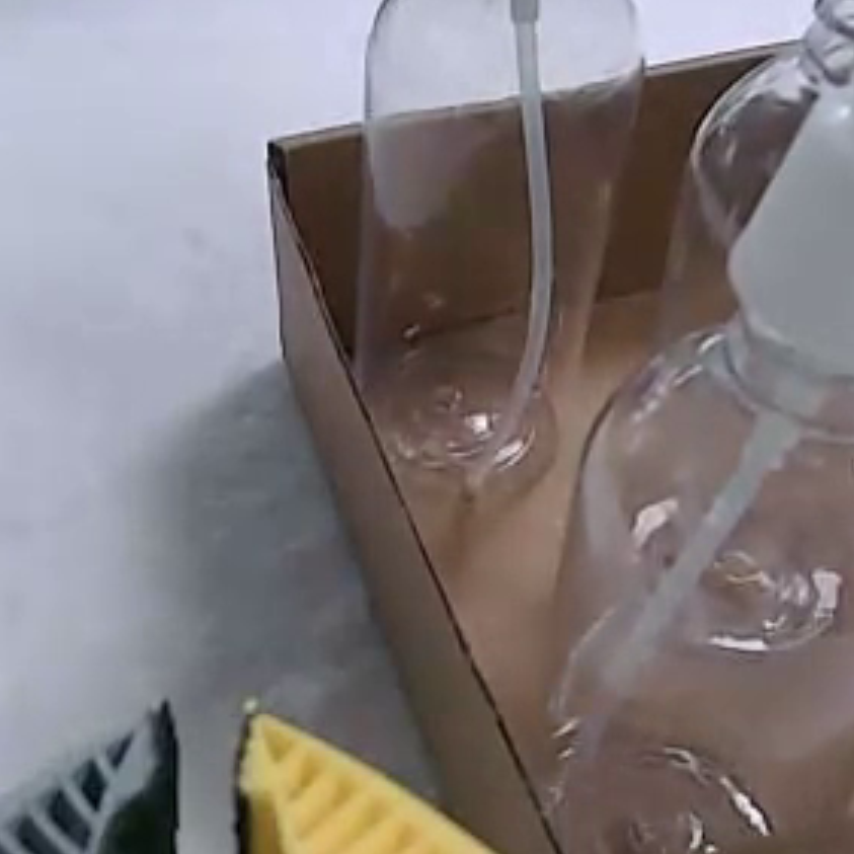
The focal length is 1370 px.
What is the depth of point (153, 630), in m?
0.259
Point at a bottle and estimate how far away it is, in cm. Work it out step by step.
Position in the image: (502, 59)
Edges: (367, 112), (631, 122)
Apparent size = sqrt((631 - 367)**2 + (122 - 112)**2) = 264 px
Real size ~ 4.3 cm
Distance = focal length * real size / apparent size = 1370 * 4.3 / 264 = 22.3 cm
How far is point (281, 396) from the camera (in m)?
0.299
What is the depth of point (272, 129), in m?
0.363
